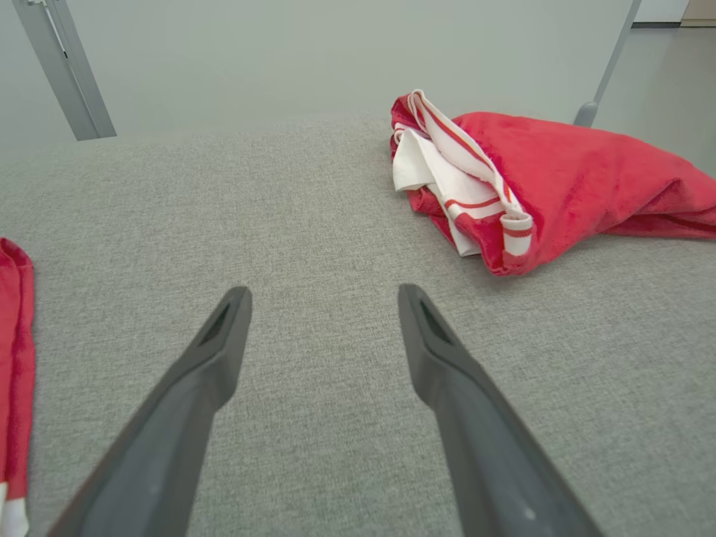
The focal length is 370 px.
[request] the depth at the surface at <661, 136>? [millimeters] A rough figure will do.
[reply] It's 1766 millimetres away.
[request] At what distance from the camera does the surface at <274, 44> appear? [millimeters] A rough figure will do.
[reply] It's about 592 millimetres away.
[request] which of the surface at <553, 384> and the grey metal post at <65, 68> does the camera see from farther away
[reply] The grey metal post at <65, 68> is more distant.
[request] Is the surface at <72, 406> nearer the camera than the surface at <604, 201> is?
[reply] yes
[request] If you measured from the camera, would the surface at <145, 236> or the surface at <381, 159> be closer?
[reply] It looks like the surface at <145, 236> is nearer.
